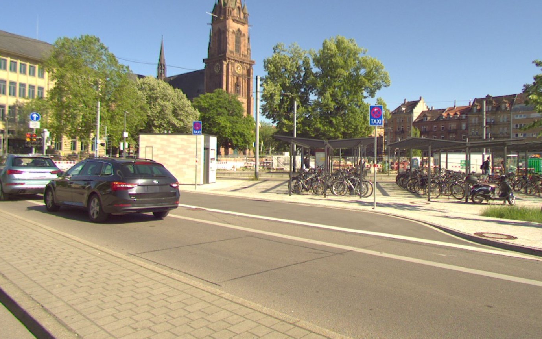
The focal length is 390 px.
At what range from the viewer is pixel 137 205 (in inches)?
349

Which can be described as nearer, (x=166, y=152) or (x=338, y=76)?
(x=166, y=152)

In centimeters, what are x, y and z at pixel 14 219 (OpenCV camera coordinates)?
(-544, 103, 886)

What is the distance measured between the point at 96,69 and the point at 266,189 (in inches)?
2281

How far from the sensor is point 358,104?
2301 inches

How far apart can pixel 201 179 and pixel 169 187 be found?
13.4 metres

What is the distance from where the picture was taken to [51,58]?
2572 inches

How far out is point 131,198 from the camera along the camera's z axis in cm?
881

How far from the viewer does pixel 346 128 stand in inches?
2315

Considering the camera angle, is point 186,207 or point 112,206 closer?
point 112,206

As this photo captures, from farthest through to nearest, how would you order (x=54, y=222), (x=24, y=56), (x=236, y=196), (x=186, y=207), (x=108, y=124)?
(x=24, y=56)
(x=108, y=124)
(x=236, y=196)
(x=186, y=207)
(x=54, y=222)

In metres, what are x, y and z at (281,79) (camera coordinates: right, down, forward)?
(1.73, -14.39, 63.75)

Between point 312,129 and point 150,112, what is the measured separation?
3105cm

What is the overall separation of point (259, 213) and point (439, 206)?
7.09 meters

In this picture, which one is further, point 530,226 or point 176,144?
point 176,144

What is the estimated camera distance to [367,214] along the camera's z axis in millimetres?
11230

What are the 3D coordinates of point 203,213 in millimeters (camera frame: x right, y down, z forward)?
(-1912, 1235, 11589)

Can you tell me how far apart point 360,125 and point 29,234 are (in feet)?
179

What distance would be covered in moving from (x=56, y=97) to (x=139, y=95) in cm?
1296

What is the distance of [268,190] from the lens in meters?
21.0

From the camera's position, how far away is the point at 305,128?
59.0 m

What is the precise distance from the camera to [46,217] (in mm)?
10138

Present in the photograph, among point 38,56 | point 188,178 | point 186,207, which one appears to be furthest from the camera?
point 38,56
